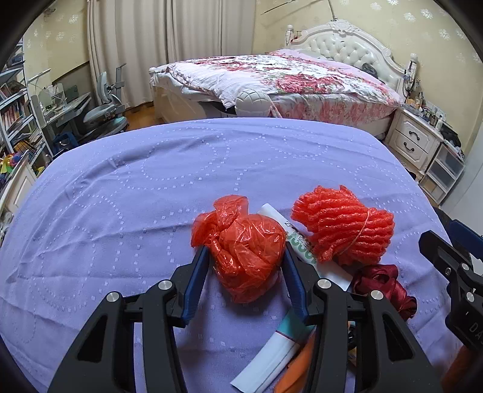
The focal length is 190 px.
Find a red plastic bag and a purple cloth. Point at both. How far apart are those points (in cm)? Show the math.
Red plastic bag: pixel (245, 245), depth ~ 10.4 cm
Purple cloth: pixel (106, 219), depth ~ 15.4 cm
Difference in the image plane ~ 14.5 cm
Depth difference = 15.4 - 10.4 = 5.0 cm
Total distance = sqrt(difference in the image plane**2 + depth difference**2) = sqrt(14.5**2 + 5.0**2) = 15.3 cm
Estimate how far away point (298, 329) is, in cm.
9.0
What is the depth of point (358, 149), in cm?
25.0
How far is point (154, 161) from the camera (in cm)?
21.7
